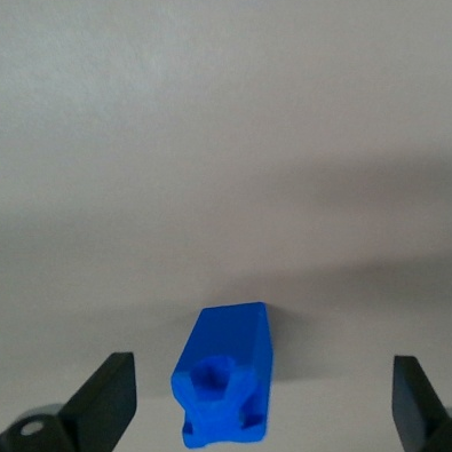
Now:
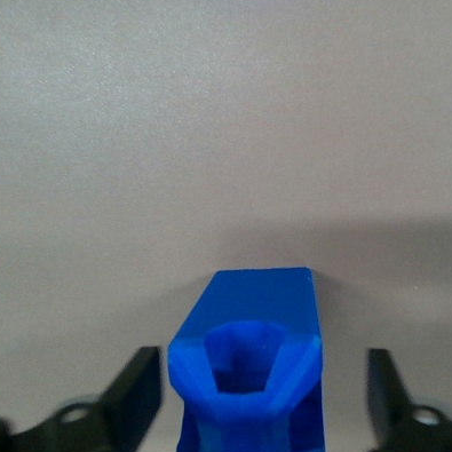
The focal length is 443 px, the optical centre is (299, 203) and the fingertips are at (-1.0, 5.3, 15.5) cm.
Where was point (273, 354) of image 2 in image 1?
[232, 375]
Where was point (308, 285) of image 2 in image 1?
[260, 320]
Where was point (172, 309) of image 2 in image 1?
[173, 334]
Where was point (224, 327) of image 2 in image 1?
[203, 361]
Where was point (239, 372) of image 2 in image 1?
[212, 384]
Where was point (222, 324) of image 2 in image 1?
[202, 359]
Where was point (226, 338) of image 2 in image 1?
[204, 367]
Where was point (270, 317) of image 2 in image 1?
[231, 352]
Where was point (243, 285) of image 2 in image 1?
[218, 322]
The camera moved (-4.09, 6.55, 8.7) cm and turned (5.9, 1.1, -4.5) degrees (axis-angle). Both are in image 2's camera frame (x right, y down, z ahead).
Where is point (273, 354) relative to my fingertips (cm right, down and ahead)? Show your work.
Same point in image 1: (232, 375)
Lens distortion: small
Without the rotation = (232, 375) rotated by (-5.9, -1.1, 4.5) degrees = (204, 424)
Disparity in y = 424 - 354 = 70 px
Pixels from centre = 424 - 203 = 221 px
Depth = (focal length · move down - pixels from centre · move ahead) / disparity = (443 · 6.55 - 221 · 8.7) / 70 = (2901.65 - 1922.7) / 70 = 978.95 / 70 = 14.0 cm
Right of the camera = (x - centre x) · depth / focal length = (273 - 299) · 14.0 / 443 = -0.8 cm
Down from the camera = (y - centre y) · depth / focal length = (354 - 203) · 14.0 / 443 = 4.8 cm
From the fingertips = (right, down, depth) - fingertips = (-0.8, 4.8, 14.0) - (-1.0, 5.3, 15.5) = (0.2, -0.5, -1.5) cm
Would closing now pinch that exact spot? yes
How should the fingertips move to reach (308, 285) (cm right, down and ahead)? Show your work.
Same point in image 1: (260, 320)
Lens distortion: small
Without the rotation = (260, 320) rotated by (-5.9, -1.1, 4.5) degrees = (239, 367)
Disparity in y = 367 - 285 = 82 px
Pixels from centre = 367 - 203 = 164 px
Depth = (focal length · move down - pixels from centre · move ahead) / disparity = (443 · 6.55 - 164 · 8.7) / 82 = (2901.65 - 1426.8) / 82 = 1474.85 / 82 = 18.0 cm
Right of the camera = (x - centre x) · depth / focal length = (308 - 299) · 18.0 / 443 = 0.4 cm
Down from the camera = (y - centre y) · depth / focal length = (285 - 203) · 18.0 / 443 = 3.3 cm
From the fingertips = (right, down, depth) - fingertips = (0.4, 3.3, 18.0) - (-1.0, 5.3, 15.5) = (1.4, -2.0, 2.5) cm
Would closing now pinch that exact spot? no
